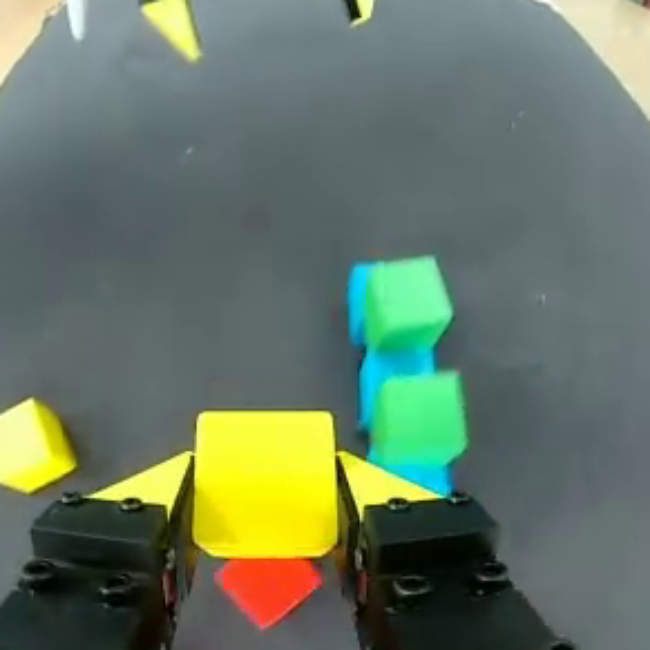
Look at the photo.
Would you say the green cube @ (409, 304) is narrower than 0.6 inches?
no
Toward the green cube @ (409, 304): must the yellow cube @ (264, 465) shift left or right in the frame?
right
In the image, should the yellow cube @ (264, 465) move up or down to reach the green cube @ (409, 304)?
up
Look at the yellow cube @ (264, 465). Is the green cube @ (409, 304) closer to the camera than that, or farther?
farther
